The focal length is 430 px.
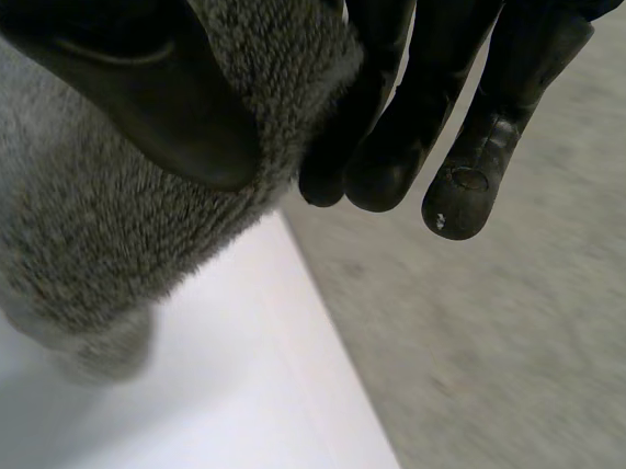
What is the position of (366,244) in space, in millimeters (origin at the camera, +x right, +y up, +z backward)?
(83, -16, -663)

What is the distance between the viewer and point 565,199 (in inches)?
21.84

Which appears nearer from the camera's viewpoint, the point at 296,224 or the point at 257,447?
the point at 257,447

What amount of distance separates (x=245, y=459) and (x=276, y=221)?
379mm

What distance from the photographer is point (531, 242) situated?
57.0 cm

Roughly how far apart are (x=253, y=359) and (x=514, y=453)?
0.388 m

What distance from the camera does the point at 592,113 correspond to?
1.784 feet

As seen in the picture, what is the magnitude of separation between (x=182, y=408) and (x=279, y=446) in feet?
0.407

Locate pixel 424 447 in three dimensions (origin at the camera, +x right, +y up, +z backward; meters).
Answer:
(0.164, -0.313, -0.622)

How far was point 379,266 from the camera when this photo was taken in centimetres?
65.4

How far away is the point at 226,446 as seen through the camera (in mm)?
369

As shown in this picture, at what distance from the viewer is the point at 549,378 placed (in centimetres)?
55.8

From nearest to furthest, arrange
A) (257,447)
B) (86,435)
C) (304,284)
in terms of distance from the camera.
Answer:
(86,435) < (257,447) < (304,284)

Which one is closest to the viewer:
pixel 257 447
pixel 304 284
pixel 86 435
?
pixel 86 435

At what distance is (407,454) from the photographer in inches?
24.87

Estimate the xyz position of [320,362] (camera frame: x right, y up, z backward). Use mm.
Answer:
(11, -174, -587)

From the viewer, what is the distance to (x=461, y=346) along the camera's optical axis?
1.983 ft

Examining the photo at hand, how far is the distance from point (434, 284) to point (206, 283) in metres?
0.329

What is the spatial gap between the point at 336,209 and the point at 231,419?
375 mm

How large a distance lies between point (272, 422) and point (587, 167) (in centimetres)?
49.4

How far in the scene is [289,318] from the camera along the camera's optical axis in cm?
57.9

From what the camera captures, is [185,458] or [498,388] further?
[498,388]

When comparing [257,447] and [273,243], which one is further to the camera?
[273,243]
